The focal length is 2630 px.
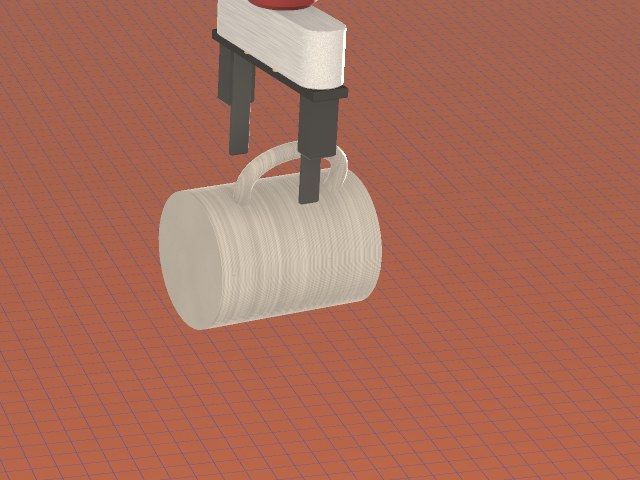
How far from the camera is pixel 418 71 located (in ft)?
16.942

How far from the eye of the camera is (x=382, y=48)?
5292 mm

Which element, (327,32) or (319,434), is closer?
(327,32)

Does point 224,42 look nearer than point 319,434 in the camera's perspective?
Yes

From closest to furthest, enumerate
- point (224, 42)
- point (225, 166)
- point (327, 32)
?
point (327, 32) → point (224, 42) → point (225, 166)

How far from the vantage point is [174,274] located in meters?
1.529

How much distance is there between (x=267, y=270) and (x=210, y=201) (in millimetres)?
51

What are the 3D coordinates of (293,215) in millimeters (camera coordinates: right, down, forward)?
(-15, -14, 1500)

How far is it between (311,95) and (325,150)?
3.7cm

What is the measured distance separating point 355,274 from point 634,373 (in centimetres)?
240.5

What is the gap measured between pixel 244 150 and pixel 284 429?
2.128 m

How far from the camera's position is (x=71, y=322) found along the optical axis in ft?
13.003

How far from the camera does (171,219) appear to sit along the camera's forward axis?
152.2 cm

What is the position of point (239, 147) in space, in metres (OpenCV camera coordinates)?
(-0.047, -0.054, 1.547)

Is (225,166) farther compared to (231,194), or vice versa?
(225,166)

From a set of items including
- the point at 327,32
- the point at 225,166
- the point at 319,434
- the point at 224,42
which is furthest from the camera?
the point at 225,166

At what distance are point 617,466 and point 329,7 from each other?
2142 millimetres

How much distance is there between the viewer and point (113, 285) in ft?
13.460

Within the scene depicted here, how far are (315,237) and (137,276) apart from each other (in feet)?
8.708

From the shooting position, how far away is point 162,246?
60.56 inches

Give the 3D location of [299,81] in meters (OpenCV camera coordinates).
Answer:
(-0.011, -0.087, 1.443)

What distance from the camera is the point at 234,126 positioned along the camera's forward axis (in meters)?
1.540

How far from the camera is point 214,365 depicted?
12.603 ft
